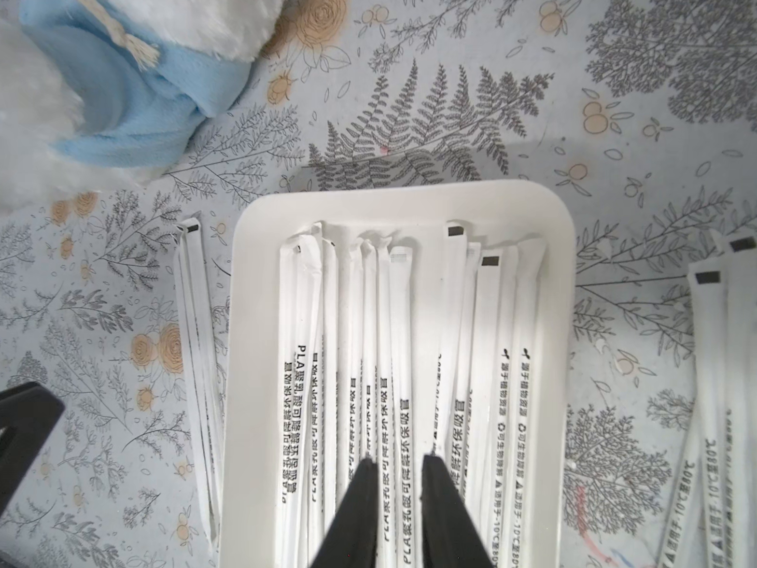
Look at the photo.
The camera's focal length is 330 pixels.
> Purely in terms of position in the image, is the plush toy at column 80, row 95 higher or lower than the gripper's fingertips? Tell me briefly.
In the image, the plush toy at column 80, row 95 appears higher than the gripper's fingertips.
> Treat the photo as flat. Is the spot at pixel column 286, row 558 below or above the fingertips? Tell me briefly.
The spot at pixel column 286, row 558 appears below the fingertips in the photo.
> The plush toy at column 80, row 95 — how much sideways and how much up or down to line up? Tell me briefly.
Translate 159 millimeters to the left and 96 millimeters up.
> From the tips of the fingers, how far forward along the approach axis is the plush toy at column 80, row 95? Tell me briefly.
Something like 119 millimeters.
